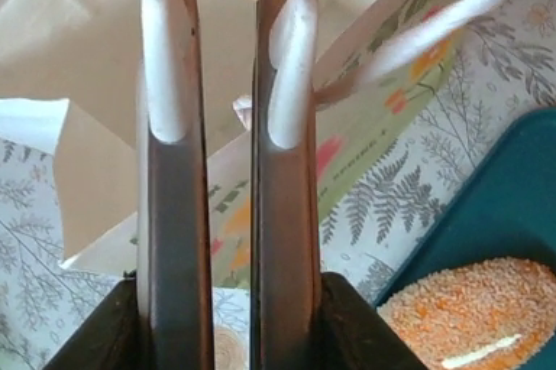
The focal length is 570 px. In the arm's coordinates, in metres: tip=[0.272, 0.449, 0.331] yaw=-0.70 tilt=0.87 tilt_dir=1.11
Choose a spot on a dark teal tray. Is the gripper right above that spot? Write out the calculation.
Dark teal tray: at (540, 200)
Where the gripper would land: (228, 303)
Gap right in the picture ~ 0.128 m
Gap up in the picture ~ 0.072 m
Picture right, in the arm's axes = (cos(yaw), sin(yaw)) = (cos(-0.70), sin(-0.70)) = (0.765, -0.644)
Picture up, in the arm's axes = (-sin(yaw), cos(yaw)) = (0.644, 0.765)
Move = gap right * picture right + gap up * picture up = 0.128 * (0.765, -0.644) + 0.072 * (0.644, 0.765) = (0.144, -0.027) m
Goal = tip + move = (0.272, 0.449) + (0.144, -0.027) = (0.416, 0.422) m
Distance to move = sqrt(0.144**2 + (-0.027)**2) = 0.147 m
Lined up (within 0.02 m)? 0.147 >= 0.02, so no
